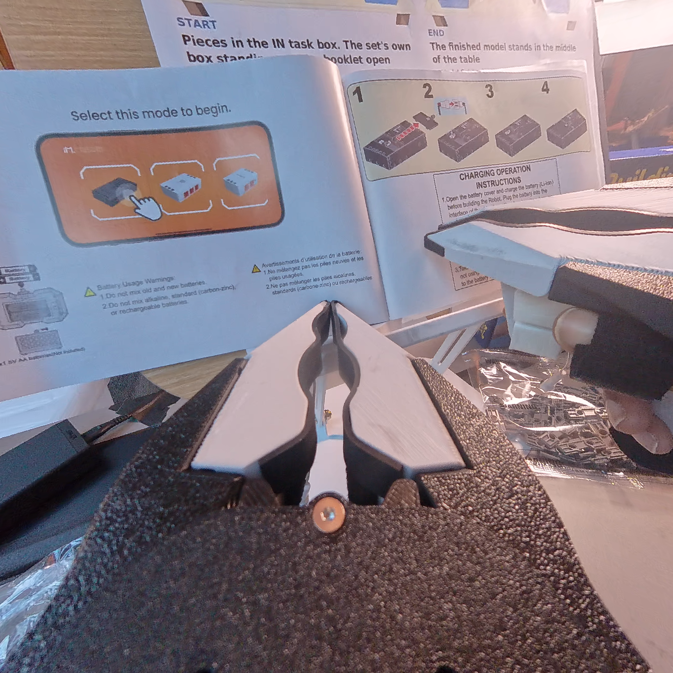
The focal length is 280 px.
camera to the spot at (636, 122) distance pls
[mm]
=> 352 millimetres, roughly.
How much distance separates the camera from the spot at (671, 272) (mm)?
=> Roughly 79 millimetres from the viewpoint.
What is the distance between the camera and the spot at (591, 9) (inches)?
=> Estimated at 7.6 inches.
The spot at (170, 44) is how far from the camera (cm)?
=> It's roughly 12.1 centimetres from the lens.
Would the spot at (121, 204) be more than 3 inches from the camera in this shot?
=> yes
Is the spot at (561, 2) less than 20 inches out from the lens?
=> yes
